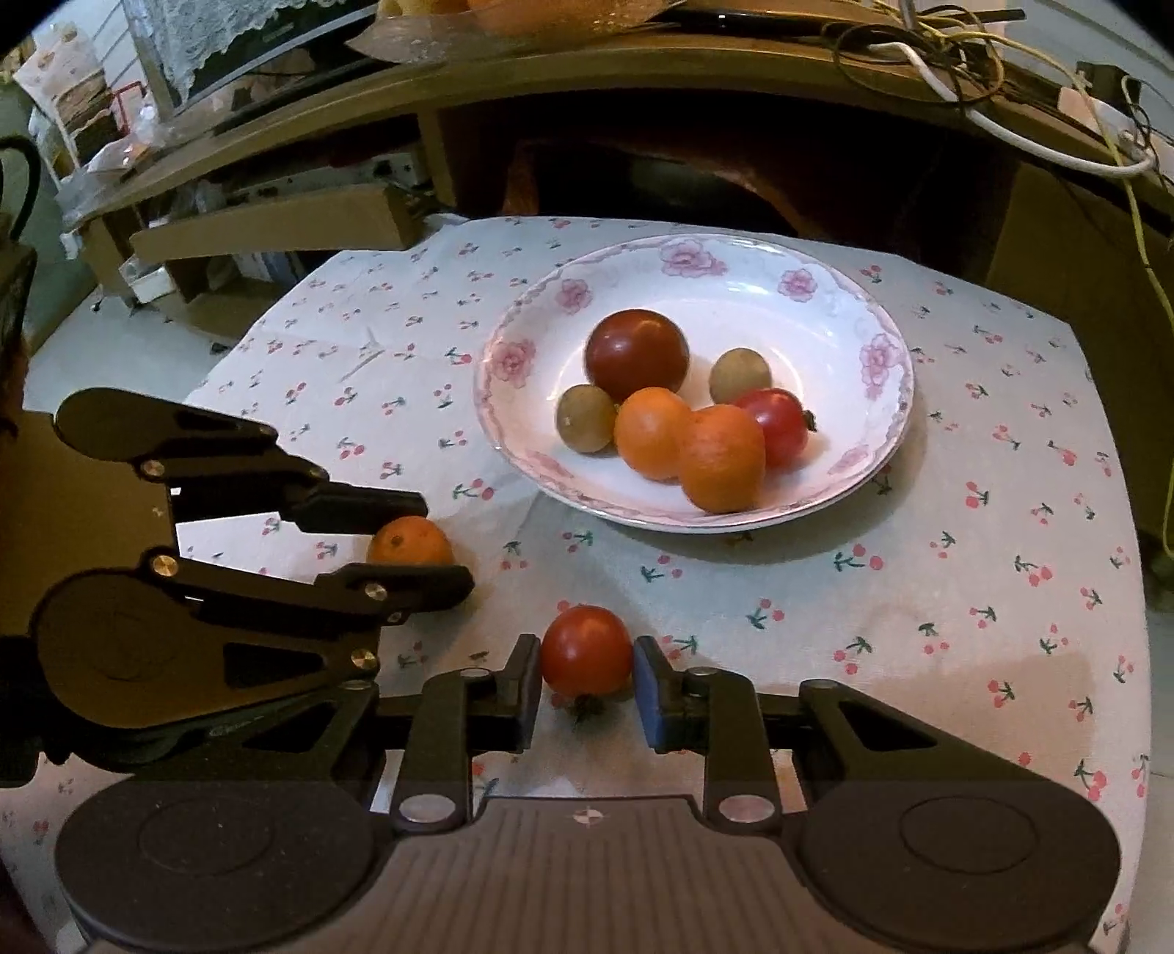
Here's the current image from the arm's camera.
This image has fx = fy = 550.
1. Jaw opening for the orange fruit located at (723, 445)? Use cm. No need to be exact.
3 centimeters
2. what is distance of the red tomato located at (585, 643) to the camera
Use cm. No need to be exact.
14 centimeters
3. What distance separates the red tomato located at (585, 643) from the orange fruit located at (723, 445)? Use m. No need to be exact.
0.07 meters
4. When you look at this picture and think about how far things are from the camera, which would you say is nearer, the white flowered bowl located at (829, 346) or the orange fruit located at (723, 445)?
the orange fruit
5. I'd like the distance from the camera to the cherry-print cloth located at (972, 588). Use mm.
165 millimeters
